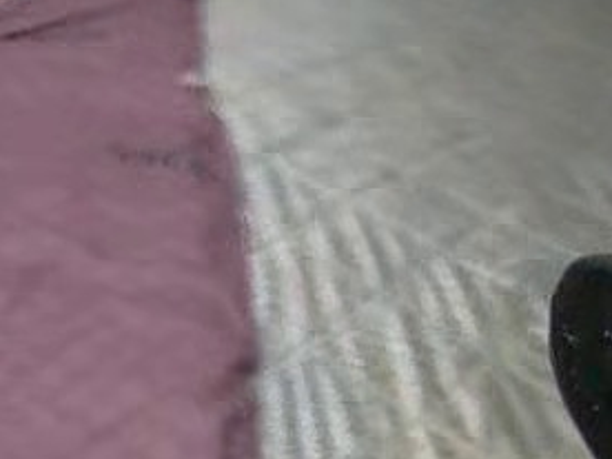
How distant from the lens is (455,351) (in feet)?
2.231

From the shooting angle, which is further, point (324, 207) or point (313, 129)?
point (313, 129)

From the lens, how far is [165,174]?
29.56 inches

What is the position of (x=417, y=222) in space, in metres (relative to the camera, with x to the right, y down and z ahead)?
(0.097, -0.006, 0.818)

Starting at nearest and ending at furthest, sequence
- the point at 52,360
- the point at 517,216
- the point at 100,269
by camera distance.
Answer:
1. the point at 52,360
2. the point at 100,269
3. the point at 517,216

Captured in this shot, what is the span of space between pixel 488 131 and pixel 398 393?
45.6cm

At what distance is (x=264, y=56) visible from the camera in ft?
3.439

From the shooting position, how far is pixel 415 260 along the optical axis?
766 mm

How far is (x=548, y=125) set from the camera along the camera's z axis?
1.053 m

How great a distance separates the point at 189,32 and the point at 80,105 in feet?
0.733

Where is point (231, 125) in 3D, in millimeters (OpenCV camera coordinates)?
(-76, -104, 897)

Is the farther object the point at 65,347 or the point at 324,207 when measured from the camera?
the point at 324,207

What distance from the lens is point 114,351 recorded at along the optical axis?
0.564 meters

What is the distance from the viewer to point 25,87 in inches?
32.43

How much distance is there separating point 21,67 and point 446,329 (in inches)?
18.63

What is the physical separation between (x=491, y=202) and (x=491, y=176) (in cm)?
5.2

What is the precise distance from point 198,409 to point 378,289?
236 mm

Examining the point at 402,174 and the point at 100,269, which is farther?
the point at 402,174

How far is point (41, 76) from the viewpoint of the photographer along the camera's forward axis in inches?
33.36

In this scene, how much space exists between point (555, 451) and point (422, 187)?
0.323 m

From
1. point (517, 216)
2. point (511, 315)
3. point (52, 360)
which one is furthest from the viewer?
point (517, 216)

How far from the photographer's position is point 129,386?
539 millimetres

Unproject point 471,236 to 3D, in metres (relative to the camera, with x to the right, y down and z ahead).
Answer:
(0.144, 0.006, 0.819)
